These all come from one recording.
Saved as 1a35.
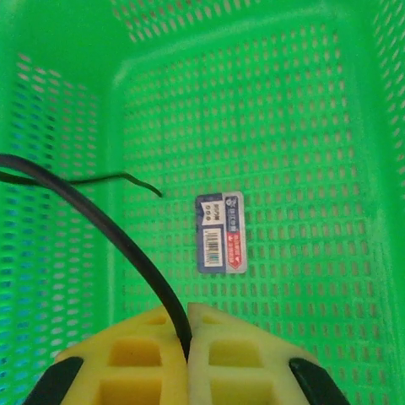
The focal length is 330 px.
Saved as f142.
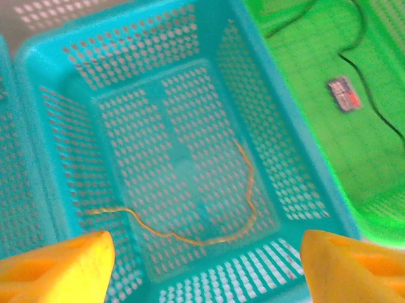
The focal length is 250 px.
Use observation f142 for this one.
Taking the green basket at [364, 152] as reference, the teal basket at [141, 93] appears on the left side in the photo.
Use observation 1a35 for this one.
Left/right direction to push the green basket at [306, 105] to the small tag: left.
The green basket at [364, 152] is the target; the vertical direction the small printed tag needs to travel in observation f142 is down.
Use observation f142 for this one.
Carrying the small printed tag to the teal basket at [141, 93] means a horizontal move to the left in the frame.
